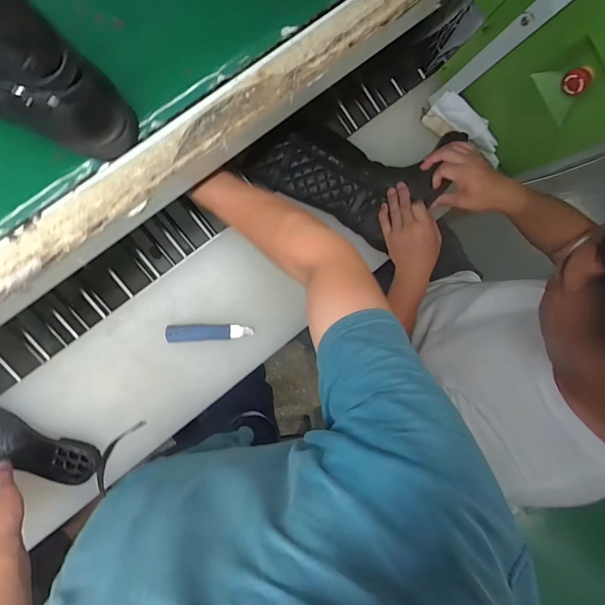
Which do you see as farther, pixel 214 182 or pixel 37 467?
pixel 37 467

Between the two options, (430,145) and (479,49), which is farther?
(430,145)

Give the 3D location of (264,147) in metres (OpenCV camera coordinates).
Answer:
(-0.069, -0.276, 0.651)

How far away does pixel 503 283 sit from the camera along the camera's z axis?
618 mm

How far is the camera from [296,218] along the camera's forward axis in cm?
43.0

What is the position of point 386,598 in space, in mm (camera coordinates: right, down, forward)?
(42, 147, 181)

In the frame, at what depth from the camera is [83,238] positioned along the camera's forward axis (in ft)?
1.15

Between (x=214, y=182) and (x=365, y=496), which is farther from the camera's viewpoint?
(x=214, y=182)

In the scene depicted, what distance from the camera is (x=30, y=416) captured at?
0.64 metres

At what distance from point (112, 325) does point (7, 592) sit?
38.2cm

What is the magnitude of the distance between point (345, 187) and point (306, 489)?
0.56m

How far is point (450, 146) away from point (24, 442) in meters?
0.89

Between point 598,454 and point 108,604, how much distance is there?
1.702 feet

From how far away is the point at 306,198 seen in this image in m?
0.68

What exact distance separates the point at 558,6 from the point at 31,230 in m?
0.68

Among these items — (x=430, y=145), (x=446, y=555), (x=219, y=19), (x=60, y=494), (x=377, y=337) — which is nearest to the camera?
(x=446, y=555)

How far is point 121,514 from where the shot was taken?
1.202ft

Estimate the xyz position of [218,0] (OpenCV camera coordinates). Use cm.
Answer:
(-9.9, -35.6, 42.9)

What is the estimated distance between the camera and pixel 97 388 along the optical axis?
2.179 ft

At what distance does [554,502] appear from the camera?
475 millimetres

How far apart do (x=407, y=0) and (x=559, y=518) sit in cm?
63.5

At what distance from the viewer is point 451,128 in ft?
2.39

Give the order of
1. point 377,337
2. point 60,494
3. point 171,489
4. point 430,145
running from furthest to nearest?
point 430,145 → point 60,494 → point 171,489 → point 377,337
